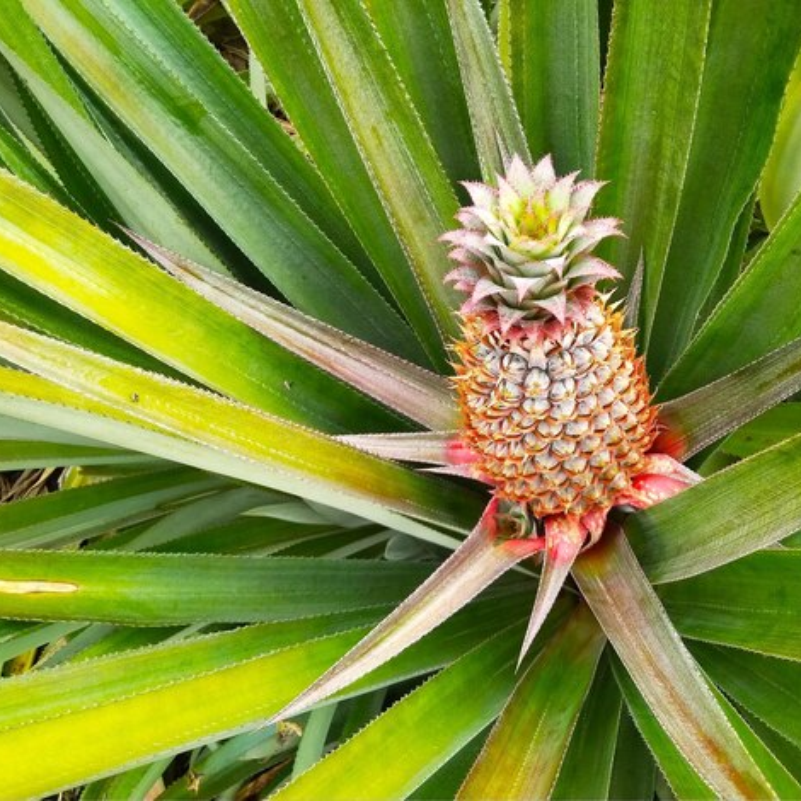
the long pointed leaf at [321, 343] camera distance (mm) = 753
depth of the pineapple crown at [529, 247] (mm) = 687
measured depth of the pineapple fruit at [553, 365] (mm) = 735
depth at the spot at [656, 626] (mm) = 681
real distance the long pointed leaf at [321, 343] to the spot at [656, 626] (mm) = 223
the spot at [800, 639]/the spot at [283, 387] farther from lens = spot at [283, 387]
